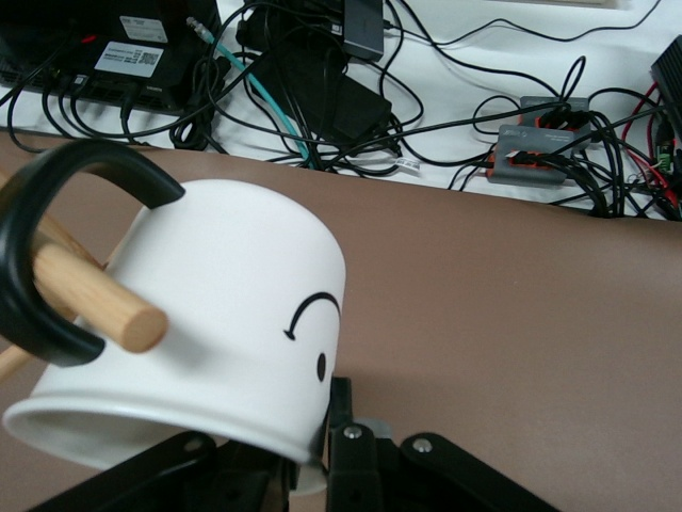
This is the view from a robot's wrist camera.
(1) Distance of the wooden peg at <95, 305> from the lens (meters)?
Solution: About 0.082 meters
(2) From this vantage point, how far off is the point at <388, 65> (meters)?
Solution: About 0.565 meters
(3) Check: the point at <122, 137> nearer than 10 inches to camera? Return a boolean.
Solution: False
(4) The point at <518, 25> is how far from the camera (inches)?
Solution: About 23.8 inches
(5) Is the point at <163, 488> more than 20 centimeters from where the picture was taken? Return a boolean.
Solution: False
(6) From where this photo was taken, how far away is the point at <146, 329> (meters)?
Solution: About 0.082 meters
